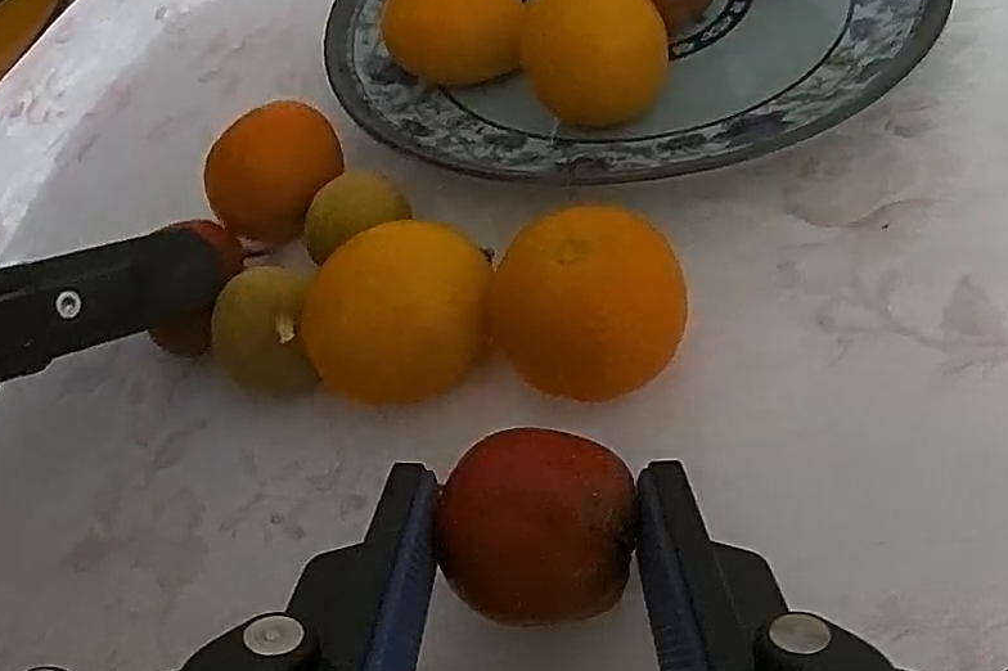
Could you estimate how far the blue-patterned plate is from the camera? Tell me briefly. The camera is 18.6 centimeters from the blue-patterned plate.
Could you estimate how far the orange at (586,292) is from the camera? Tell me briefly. The camera is 13.2 centimeters from the orange at (586,292).
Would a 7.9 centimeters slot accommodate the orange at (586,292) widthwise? Yep
